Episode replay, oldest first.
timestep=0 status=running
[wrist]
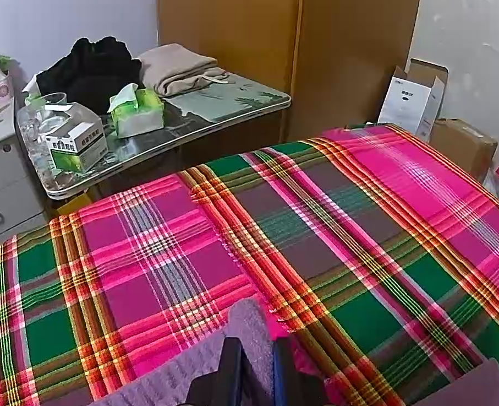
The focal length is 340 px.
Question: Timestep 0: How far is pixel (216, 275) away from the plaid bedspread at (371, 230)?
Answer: 5.3 inches

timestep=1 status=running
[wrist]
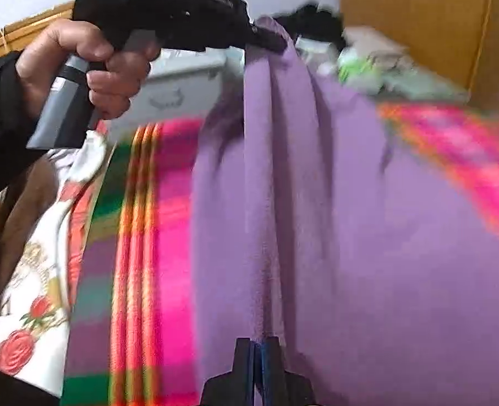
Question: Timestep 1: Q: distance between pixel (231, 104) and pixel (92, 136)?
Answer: 31.0 inches

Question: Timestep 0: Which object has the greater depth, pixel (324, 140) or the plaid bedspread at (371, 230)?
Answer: pixel (324, 140)

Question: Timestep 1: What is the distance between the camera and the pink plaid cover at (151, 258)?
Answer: 8.7 inches

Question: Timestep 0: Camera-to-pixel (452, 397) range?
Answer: 5.6 inches

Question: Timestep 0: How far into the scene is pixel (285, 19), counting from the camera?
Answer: 28.9 inches

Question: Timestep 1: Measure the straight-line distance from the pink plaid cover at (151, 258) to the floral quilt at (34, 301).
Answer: 19.8 inches

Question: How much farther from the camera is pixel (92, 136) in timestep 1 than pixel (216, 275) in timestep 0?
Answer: 28.9 inches

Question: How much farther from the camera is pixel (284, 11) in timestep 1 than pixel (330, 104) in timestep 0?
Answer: 15.6 inches

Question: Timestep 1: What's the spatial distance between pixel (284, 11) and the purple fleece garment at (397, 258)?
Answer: 58.0 inches

